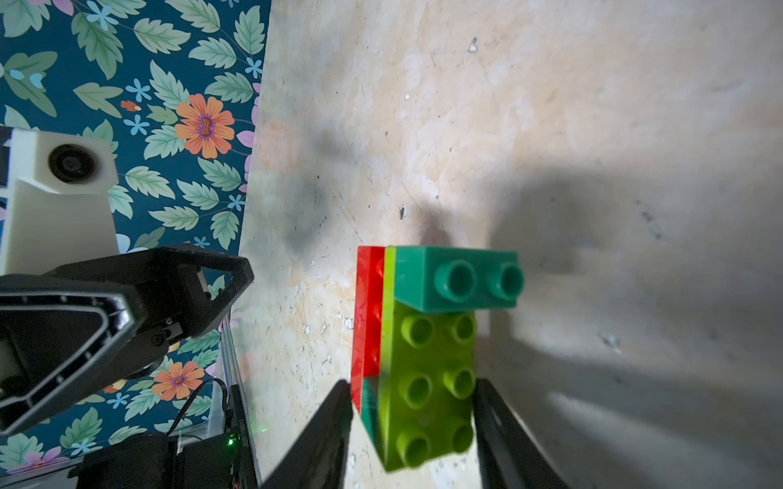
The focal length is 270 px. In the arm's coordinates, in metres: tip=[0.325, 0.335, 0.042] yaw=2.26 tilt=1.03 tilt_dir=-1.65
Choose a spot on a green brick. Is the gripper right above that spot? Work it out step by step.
Green brick: at (428, 375)
Spot straight below the gripper: (460, 377)
Offset right in the picture ≈ 0.021 m, after correcting for the viewing angle (in raw pixels, the point is left of the landing spot)
Offset up in the picture ≈ 0.011 m
Picture right, in the arm's axes = (cos(yaw), sin(yaw)) = (cos(2.26), sin(2.26)) = (-0.636, 0.772)
Picture up, in the arm's axes = (-sin(yaw), cos(yaw)) = (-0.772, -0.636)
Move = offset right * picture right + offset up * picture up = 0.021 * (-0.636, 0.772) + 0.011 * (-0.772, -0.636) = (-0.022, 0.009) m
New position = tip + move = (0.325, 0.335) + (-0.022, 0.009) = (0.303, 0.344) m
Distance to move = sqrt((-0.022)^2 + 0.009^2) = 0.024 m
Lined up (within 0.02 m)? 0.024 >= 0.02, so no
